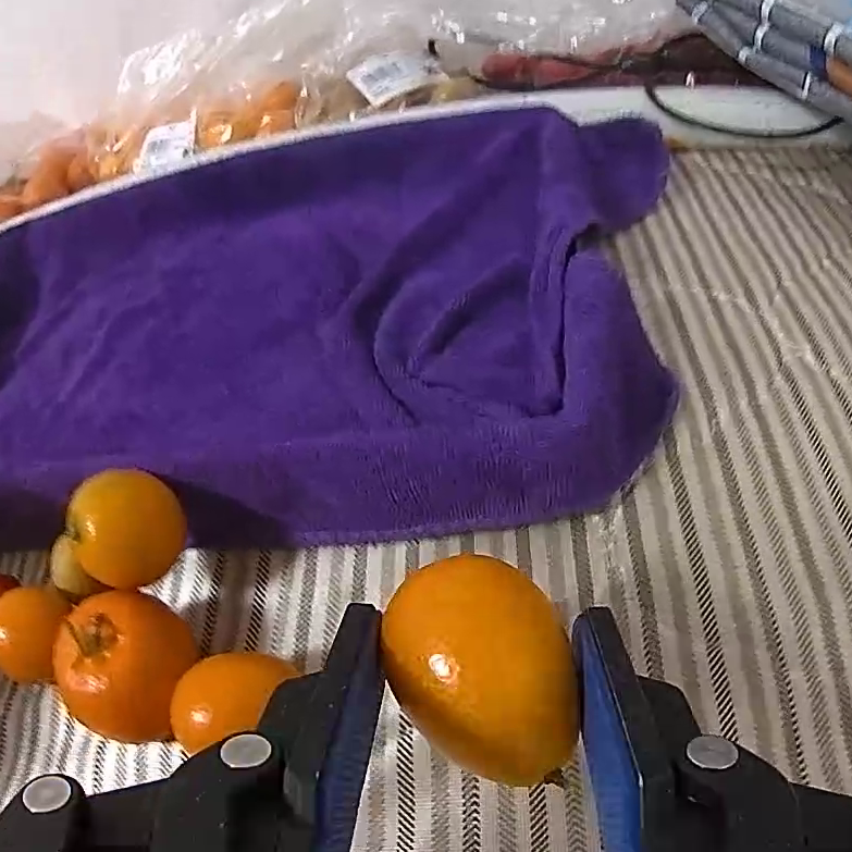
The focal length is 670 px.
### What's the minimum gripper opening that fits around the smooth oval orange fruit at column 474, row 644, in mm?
29 millimetres

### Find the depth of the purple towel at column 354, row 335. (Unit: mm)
239 millimetres

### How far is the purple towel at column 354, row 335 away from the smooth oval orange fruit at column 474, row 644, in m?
0.162 metres

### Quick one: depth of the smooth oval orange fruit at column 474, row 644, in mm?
101 millimetres

